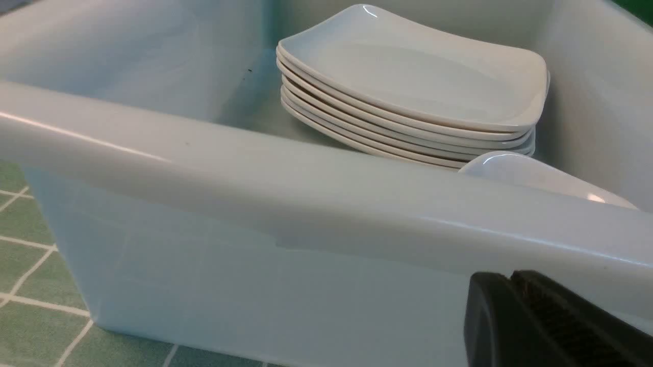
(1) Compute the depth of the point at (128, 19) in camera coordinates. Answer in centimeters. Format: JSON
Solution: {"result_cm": 26.7}
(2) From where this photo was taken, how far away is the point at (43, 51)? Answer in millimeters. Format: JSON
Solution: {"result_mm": 203}
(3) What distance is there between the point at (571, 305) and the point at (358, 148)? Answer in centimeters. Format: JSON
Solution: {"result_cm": 30.9}
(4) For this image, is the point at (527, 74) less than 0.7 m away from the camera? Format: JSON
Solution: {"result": true}
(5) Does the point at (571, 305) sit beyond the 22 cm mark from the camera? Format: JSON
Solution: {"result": false}
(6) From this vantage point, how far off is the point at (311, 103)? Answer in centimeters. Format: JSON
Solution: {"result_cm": 39.8}
